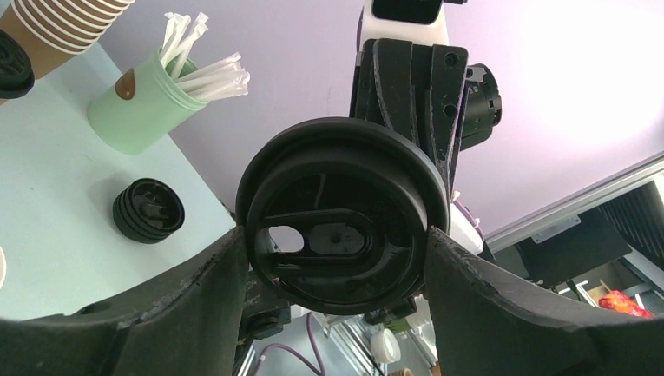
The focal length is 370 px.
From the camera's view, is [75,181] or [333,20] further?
[333,20]

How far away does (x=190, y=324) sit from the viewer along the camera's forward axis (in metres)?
0.084

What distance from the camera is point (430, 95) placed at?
204mm

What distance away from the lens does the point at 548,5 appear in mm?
677

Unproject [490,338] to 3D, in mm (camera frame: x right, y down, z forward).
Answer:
(33, 31, 77)

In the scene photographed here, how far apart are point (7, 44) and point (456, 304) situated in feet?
1.673

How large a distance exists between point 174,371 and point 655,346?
0.080m

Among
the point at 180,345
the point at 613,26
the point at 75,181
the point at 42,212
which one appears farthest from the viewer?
the point at 613,26

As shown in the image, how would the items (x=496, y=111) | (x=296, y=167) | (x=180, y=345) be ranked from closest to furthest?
(x=180, y=345), (x=296, y=167), (x=496, y=111)

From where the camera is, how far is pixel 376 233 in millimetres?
136

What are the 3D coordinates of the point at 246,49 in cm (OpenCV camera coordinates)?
(-16.8, -27.5, 74.1)

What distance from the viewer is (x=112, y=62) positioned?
0.696 m

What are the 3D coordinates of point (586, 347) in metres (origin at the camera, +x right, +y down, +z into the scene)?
(0.034, 0.021, 0.048)

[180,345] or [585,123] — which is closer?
[180,345]

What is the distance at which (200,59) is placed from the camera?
2.480 ft

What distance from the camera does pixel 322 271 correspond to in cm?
14.4

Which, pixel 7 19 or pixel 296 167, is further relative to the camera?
pixel 7 19

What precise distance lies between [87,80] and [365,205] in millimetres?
663

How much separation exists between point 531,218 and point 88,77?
35.96 inches

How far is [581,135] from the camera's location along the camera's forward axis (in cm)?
75.8

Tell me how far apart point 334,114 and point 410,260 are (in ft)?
2.150

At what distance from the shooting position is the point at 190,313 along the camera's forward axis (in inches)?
3.31

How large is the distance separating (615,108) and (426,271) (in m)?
0.825
